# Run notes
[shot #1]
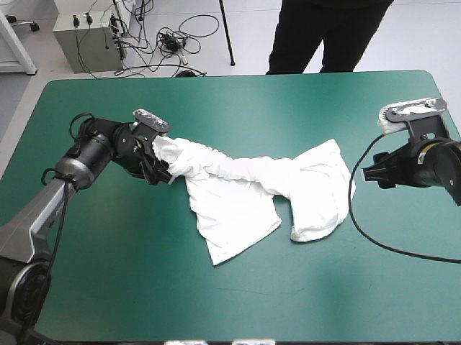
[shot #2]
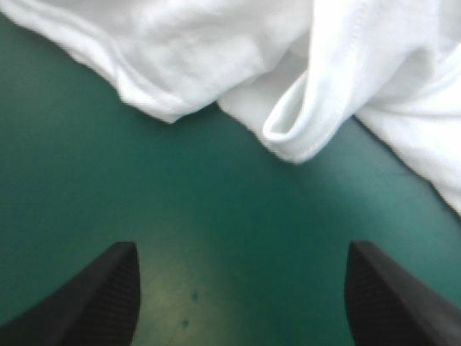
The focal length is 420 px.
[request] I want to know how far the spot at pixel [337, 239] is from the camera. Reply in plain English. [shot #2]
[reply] The depth is 8.0 inches.
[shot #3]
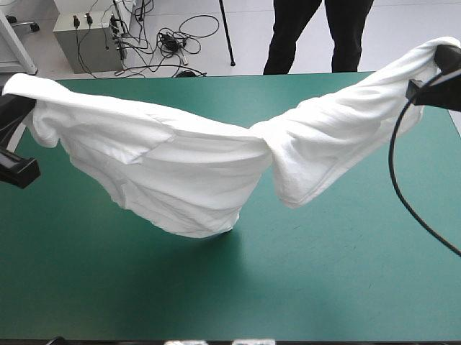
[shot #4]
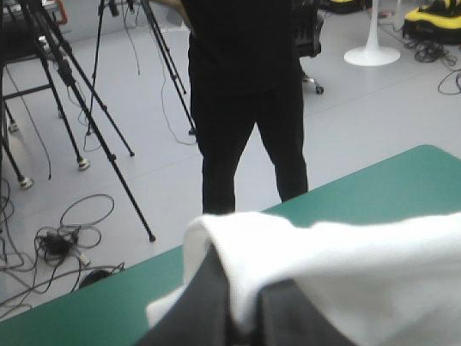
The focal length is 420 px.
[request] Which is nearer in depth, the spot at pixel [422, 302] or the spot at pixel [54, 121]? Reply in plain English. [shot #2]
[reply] That's the spot at pixel [422, 302].
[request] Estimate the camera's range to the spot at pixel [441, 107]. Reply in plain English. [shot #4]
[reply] 115.8 inches or so.
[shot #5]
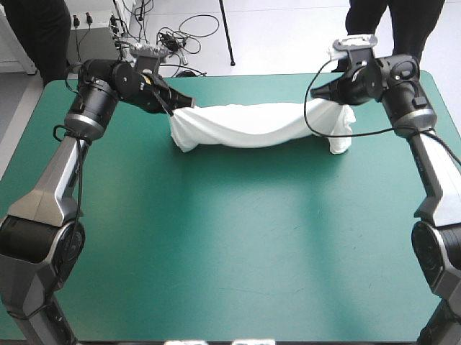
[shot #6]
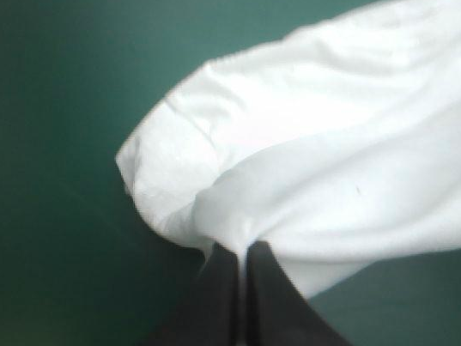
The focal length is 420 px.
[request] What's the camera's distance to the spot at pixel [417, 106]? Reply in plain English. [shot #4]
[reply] Maybe 117.9 inches.
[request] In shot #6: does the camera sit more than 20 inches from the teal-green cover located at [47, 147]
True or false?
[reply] False.
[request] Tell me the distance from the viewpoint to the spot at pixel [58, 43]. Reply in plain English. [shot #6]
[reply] Its depth is about 13.4 inches.
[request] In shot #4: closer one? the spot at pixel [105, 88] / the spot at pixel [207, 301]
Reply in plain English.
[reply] The spot at pixel [207, 301] is closest.
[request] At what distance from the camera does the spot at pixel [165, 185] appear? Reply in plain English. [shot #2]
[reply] 8.6 inches.
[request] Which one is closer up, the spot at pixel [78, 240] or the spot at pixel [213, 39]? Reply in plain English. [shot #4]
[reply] The closer one is the spot at pixel [213, 39].
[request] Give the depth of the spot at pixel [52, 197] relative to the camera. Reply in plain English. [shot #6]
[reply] Estimated at 12.1 inches.
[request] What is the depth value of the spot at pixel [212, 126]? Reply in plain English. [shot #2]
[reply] Estimated at 8.4 inches.
